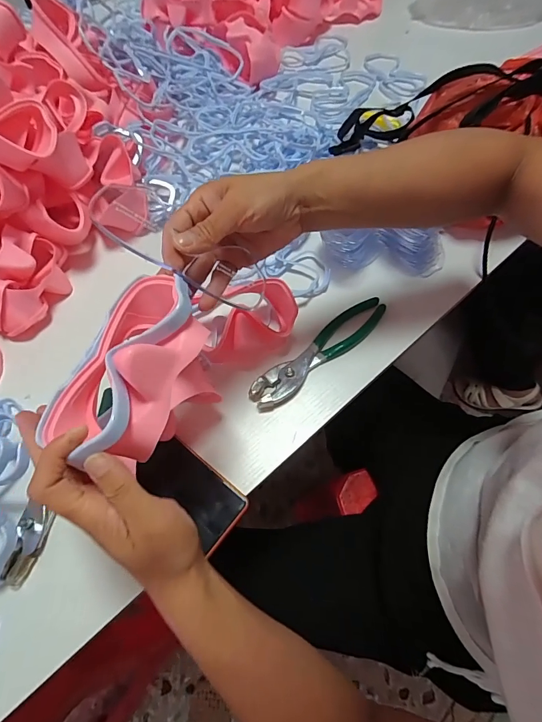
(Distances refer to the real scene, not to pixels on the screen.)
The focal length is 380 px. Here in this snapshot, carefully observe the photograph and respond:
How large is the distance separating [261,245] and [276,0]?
77.1 cm

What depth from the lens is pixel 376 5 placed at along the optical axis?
2.753ft

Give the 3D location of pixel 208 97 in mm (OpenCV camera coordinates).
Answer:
(-106, -449, 654)

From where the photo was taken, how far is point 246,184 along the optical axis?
293 mm

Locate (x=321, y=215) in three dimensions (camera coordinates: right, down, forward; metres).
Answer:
(0.043, -0.124, 0.326)

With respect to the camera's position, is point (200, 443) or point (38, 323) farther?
point (38, 323)

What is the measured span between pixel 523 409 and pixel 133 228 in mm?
1156

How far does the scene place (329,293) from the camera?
49.5cm

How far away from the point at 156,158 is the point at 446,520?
0.634m

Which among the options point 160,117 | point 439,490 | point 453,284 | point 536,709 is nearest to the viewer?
point 536,709

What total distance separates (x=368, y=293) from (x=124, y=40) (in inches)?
24.44

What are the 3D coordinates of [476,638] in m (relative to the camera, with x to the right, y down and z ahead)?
(0.207, 0.281, 0.384)

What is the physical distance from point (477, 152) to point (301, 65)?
2.025 feet

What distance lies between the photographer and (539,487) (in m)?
0.267

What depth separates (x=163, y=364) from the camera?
25.1 cm

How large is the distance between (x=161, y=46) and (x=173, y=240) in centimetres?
65.7

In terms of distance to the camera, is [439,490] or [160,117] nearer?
[439,490]

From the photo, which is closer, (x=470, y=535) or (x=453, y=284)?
(x=470, y=535)

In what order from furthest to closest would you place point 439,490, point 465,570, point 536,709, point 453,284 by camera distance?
point 453,284 → point 439,490 → point 465,570 → point 536,709

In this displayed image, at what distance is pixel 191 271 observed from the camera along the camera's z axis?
1.076 ft

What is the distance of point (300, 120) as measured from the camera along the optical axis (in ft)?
2.039

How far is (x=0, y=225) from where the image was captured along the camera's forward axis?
472mm

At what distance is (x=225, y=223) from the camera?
0.940 feet
